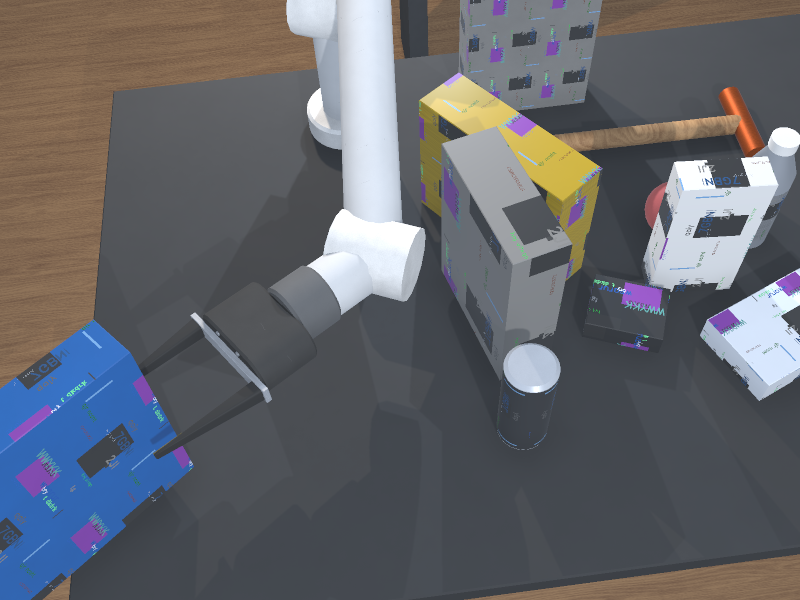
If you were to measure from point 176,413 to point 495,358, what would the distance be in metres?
0.351

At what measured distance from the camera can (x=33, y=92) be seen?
8.273ft

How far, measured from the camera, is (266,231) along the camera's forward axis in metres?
1.096

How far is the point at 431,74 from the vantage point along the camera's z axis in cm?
124.3

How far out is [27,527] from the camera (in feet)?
2.483

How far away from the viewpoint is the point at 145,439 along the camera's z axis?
32.14 inches

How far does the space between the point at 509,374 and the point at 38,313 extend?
62.72 inches

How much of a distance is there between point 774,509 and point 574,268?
335mm

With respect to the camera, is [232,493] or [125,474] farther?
[232,493]

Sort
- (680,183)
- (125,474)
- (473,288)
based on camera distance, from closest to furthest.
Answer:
(125,474)
(680,183)
(473,288)

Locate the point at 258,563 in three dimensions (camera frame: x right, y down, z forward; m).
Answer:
(-0.138, 0.258, 0.864)

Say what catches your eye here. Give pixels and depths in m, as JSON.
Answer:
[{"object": "box", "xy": [707, 222], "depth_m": 0.916}, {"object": "hammer", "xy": [678, 130], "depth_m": 1.133}]

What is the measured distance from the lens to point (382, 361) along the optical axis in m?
0.986

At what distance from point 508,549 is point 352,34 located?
1.840 ft

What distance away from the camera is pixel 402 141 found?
3.848 ft

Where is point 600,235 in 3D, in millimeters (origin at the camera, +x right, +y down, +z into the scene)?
(243, -78, 1072)

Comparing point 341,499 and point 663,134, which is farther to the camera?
point 663,134

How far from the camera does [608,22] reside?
8.505ft
